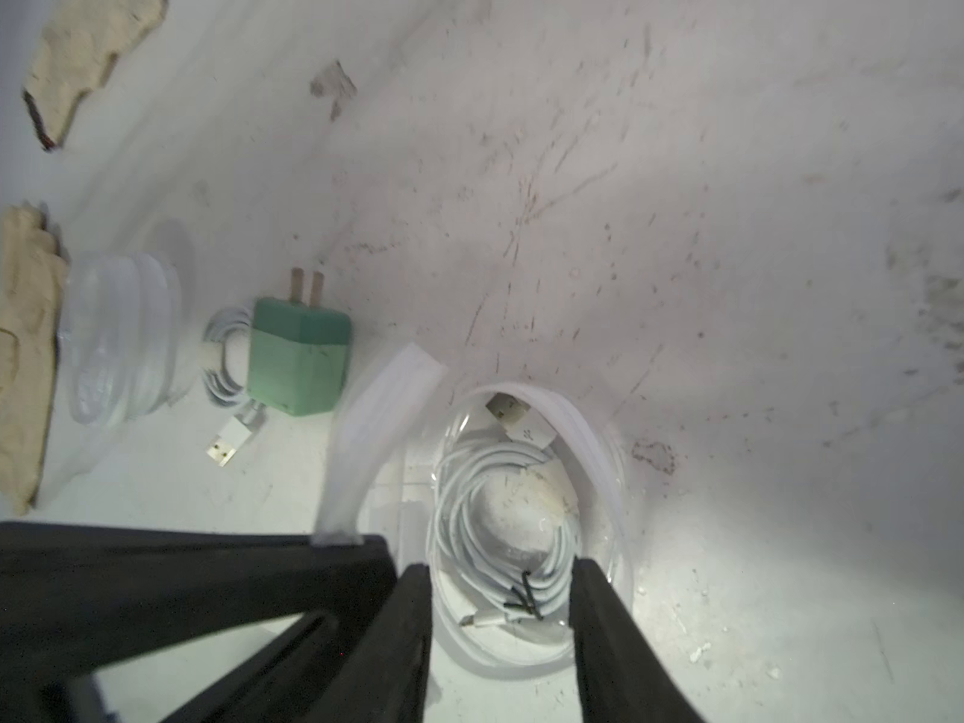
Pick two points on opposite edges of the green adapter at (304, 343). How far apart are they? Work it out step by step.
True size ≈ 4.5 cm
Edge pixels: (250, 337), (350, 348)
Size in pixels = √((350 − 250)² + (348 − 337)²) = 101 px
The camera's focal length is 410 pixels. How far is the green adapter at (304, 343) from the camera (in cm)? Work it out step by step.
Distance = focal length × true size / size in pixels = 410 × 4.5 / 101 = 18.3 cm
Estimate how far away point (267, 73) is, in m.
0.23
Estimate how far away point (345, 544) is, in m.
0.09
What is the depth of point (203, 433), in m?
0.26
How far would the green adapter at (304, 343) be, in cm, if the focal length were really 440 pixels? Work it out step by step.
Distance = focal length × true size / size in pixels = 440 × 4.5 / 101 = 19.6 cm
